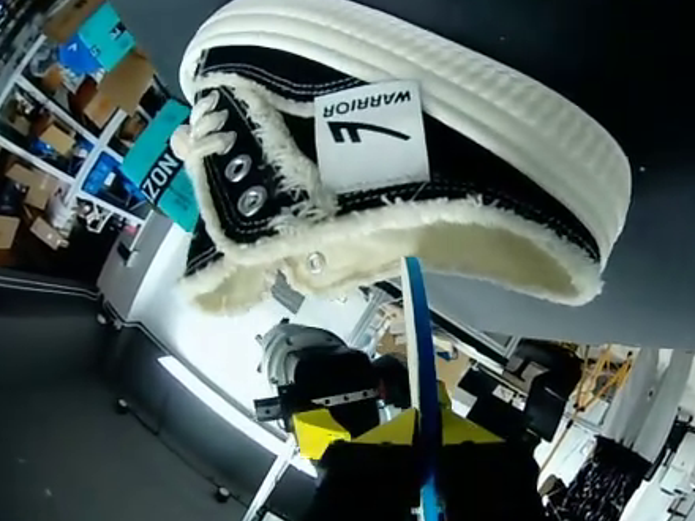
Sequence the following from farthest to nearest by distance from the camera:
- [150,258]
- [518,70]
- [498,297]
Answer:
1. [150,258]
2. [498,297]
3. [518,70]

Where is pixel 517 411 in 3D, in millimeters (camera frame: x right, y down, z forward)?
(1556, 1444, 2610)

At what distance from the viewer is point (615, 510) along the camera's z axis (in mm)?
938

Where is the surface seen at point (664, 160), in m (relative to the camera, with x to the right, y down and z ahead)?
(0.100, -0.037, 0.068)

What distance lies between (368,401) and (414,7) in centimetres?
24.1

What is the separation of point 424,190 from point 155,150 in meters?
0.50

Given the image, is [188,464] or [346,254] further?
[188,464]

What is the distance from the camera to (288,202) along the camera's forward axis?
0.338 ft

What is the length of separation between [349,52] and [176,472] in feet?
12.87

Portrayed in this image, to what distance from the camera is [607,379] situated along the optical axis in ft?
7.59

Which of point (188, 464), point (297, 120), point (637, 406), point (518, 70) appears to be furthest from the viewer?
point (188, 464)

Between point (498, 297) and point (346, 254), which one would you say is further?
point (498, 297)

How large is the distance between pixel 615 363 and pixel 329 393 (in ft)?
11.11

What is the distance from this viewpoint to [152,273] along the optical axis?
3326 mm

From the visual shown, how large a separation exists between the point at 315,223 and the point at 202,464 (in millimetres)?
3762

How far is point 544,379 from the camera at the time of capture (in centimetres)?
210.9

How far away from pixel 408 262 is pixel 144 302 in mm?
3951

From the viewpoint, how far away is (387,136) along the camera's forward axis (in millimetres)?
97

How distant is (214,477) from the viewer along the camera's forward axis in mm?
2760

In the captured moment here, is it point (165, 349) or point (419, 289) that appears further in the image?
point (165, 349)

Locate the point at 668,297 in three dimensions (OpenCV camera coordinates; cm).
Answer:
(17.0, 1.8, 11.5)

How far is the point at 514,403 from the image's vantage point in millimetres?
2888

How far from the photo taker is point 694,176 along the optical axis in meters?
0.06
